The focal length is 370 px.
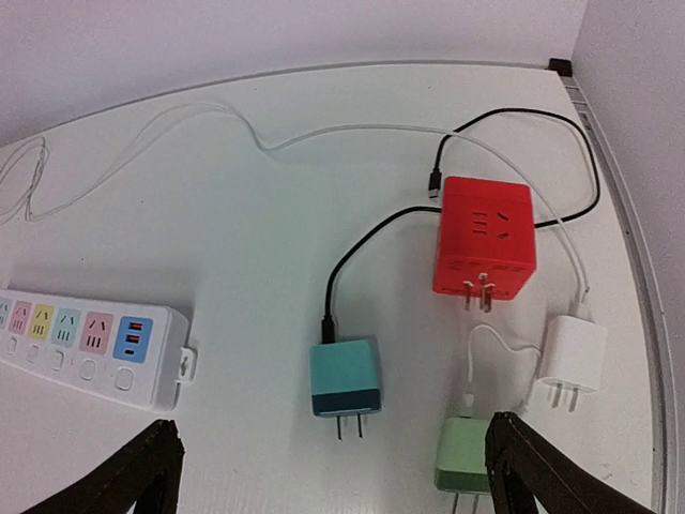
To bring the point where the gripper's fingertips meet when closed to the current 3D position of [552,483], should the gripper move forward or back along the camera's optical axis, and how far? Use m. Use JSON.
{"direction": "back", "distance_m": 0.035}

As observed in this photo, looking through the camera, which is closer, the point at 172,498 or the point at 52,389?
the point at 172,498

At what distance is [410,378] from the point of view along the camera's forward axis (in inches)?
9.03

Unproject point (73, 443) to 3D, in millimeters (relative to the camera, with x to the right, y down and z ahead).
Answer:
(-228, 162, 236)

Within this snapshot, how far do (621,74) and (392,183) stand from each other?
268 mm

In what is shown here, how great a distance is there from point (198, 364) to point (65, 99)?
1.740 ft

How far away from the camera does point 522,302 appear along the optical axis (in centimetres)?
23.8

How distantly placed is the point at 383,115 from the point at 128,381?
0.32 m

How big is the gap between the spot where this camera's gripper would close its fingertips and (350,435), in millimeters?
140

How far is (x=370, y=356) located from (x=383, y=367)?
2.6 cm

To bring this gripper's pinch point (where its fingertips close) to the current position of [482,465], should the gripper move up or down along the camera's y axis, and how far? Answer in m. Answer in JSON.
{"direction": "down", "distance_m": 0.065}

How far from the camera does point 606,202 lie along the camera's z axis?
10.26 inches

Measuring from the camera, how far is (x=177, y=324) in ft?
0.83

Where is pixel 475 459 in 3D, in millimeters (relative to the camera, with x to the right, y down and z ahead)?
(79, 114, 176)

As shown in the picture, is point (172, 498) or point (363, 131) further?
point (363, 131)

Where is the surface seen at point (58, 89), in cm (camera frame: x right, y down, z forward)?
(-45.2, -27.5, 44.0)

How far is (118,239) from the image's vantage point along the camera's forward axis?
1.074 ft

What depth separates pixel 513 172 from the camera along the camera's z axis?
28.8 centimetres

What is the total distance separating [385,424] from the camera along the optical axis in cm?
21.8

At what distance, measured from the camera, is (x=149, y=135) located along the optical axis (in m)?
0.40

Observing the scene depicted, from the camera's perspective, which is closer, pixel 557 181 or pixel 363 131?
pixel 557 181

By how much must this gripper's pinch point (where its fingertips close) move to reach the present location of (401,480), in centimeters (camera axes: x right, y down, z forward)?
(4.3, 8.7, 10.6)

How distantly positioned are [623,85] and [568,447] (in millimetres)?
328

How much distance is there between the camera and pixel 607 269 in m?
0.23

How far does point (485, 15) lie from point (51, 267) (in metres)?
0.57

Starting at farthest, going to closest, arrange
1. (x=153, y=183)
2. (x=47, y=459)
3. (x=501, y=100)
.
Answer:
(x=153, y=183) → (x=501, y=100) → (x=47, y=459)

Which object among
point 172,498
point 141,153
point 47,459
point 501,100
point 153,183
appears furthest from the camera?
point 141,153
